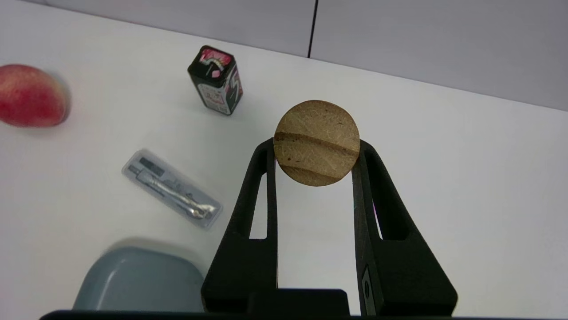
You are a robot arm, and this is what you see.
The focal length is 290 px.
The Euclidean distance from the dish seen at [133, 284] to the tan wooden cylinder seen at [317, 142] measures thirty-two centimetres.
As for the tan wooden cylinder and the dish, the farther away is the dish.
